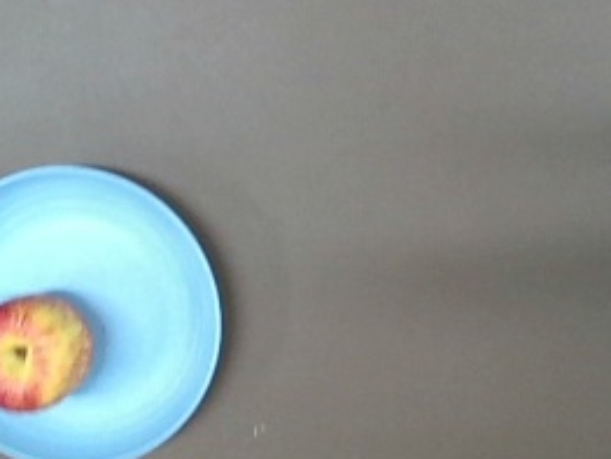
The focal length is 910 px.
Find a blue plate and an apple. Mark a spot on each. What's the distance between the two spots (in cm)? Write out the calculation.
Blue plate: pixel (80, 234), depth ~ 59.3 cm
Apple: pixel (29, 357), depth ~ 54.2 cm
Offset across the image ~ 7.4 cm
Depth offset = 59.3 - 54.2 = 5.1 cm
Distance = sqrt(offset across the image**2 + depth offset**2) = sqrt(7.4**2 + 5.1**2) = 9.0 cm
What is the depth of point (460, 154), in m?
0.578
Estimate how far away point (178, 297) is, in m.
0.589
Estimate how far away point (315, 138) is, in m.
0.582
